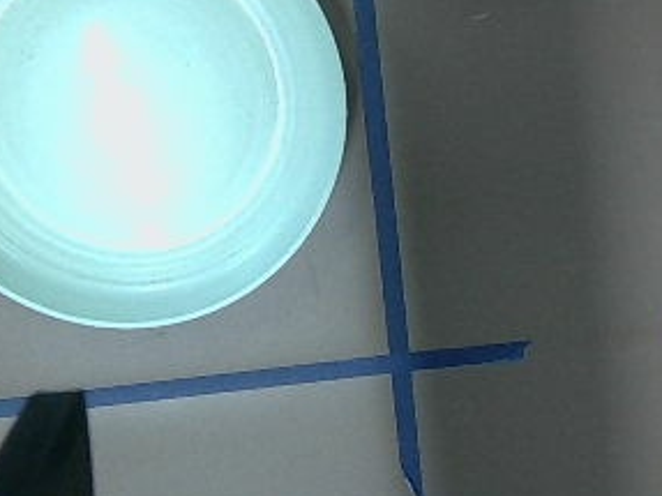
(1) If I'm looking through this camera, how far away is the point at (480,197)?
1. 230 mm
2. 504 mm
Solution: 2
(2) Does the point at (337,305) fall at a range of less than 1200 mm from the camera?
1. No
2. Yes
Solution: 2
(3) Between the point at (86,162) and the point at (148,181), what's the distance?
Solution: 29 mm
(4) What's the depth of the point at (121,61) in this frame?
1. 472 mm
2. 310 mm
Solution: 1
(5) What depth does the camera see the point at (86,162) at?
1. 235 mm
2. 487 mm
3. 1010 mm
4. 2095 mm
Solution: 2
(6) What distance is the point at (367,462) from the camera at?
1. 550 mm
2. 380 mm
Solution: 1
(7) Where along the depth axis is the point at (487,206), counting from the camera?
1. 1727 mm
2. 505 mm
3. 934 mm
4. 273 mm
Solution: 2
